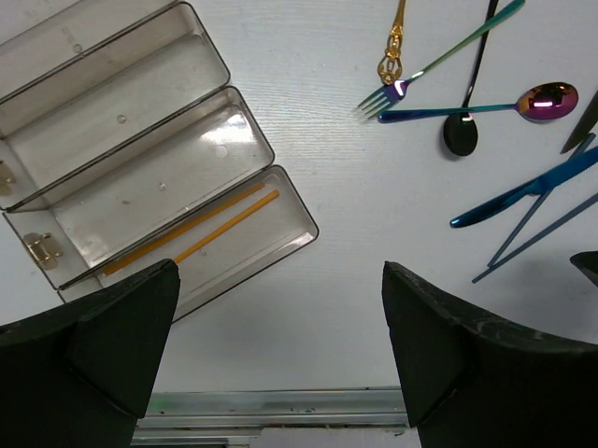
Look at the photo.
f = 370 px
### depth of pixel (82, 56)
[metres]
0.328

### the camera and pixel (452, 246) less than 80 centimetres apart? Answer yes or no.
yes

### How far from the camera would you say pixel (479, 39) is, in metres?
0.390

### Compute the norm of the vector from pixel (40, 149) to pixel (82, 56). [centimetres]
10.6

